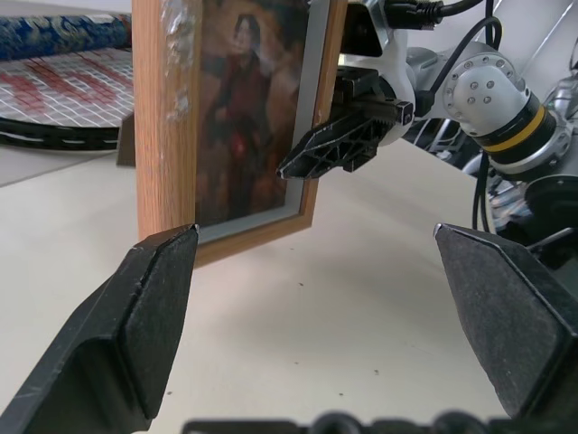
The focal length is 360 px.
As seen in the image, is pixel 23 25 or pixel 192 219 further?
pixel 23 25

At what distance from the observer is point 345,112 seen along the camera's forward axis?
206 millimetres

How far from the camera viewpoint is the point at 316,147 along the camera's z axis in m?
0.19

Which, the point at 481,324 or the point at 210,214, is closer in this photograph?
the point at 481,324

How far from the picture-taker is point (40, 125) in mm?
271

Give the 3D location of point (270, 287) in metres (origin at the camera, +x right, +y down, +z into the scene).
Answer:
(-0.012, 0.045, 0.233)

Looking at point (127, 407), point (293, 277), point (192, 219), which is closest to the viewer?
point (127, 407)

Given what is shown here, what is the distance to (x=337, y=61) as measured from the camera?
189 millimetres

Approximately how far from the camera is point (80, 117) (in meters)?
0.29

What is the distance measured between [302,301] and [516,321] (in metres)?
0.17

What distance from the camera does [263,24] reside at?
163 millimetres

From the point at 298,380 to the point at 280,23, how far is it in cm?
18.1

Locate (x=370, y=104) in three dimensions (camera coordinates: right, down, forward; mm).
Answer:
(48, -67, 209)

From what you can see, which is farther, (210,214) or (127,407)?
(210,214)

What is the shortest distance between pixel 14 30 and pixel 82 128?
83mm

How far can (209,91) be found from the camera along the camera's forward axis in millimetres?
153

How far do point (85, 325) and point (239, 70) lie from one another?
134mm

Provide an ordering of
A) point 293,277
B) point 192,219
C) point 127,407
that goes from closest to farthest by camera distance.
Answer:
point 127,407 → point 192,219 → point 293,277

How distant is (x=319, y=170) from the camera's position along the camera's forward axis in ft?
0.66

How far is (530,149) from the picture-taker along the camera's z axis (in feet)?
0.91

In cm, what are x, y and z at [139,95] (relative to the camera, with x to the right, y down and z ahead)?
(-5.8, -4.8, 13.9)

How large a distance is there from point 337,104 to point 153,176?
4.77 inches

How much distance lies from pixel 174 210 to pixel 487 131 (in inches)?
9.73
